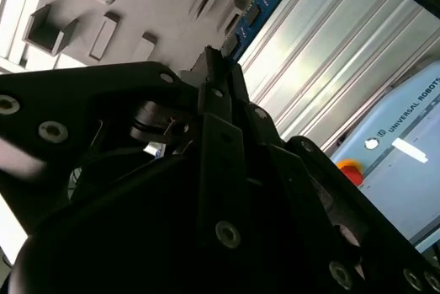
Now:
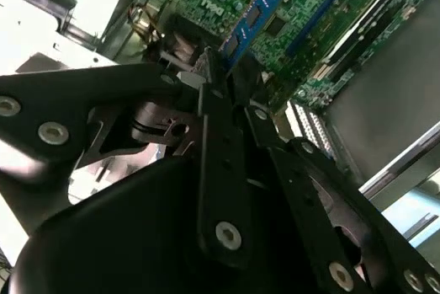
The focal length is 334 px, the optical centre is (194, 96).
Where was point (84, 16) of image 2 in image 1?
out of view
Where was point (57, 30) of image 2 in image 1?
out of view
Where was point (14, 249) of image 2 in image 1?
on the gripper
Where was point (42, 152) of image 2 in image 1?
on the gripper
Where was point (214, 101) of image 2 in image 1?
on the gripper
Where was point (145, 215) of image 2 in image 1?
on the gripper
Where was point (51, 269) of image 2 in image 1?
on the gripper
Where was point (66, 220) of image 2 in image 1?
on the gripper
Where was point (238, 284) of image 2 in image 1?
on the gripper
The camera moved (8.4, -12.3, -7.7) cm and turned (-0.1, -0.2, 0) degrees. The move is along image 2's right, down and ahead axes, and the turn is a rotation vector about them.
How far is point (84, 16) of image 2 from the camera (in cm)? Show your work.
Same point in image 1: out of view, so can't triangulate
Depth by eye ≈ 21.8 cm
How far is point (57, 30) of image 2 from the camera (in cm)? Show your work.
Same point in image 1: out of view, so can't triangulate
Depth by eye ≈ 21.3 cm
